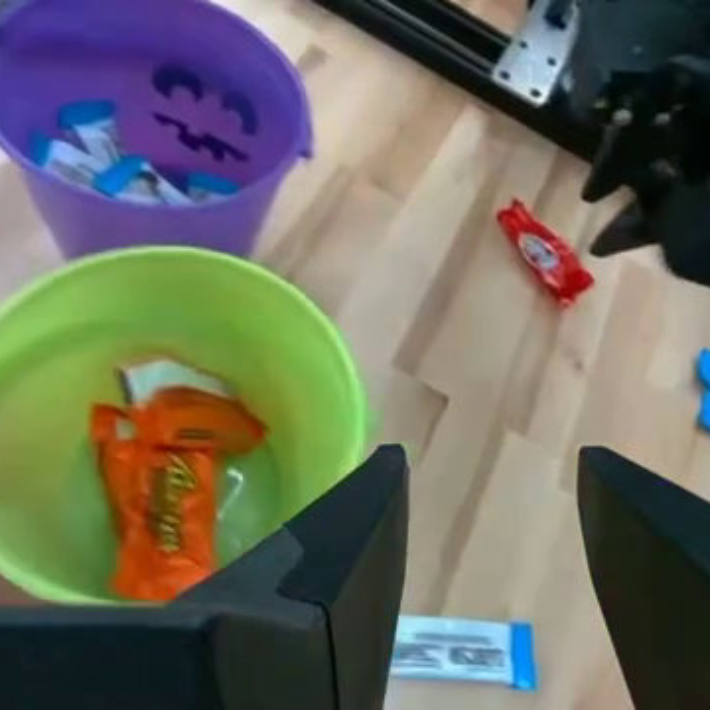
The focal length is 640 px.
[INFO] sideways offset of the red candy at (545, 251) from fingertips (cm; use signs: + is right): 7
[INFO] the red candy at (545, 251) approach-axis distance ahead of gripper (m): 0.38
